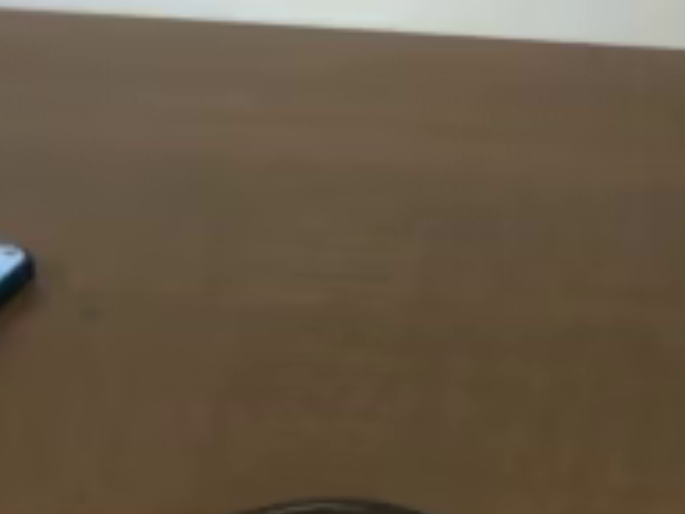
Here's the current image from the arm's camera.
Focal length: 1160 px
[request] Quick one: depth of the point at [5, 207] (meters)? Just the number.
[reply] 0.508
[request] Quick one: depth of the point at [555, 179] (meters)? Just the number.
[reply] 0.492
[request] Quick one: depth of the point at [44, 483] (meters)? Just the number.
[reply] 0.368
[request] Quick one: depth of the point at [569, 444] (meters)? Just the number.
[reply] 0.355
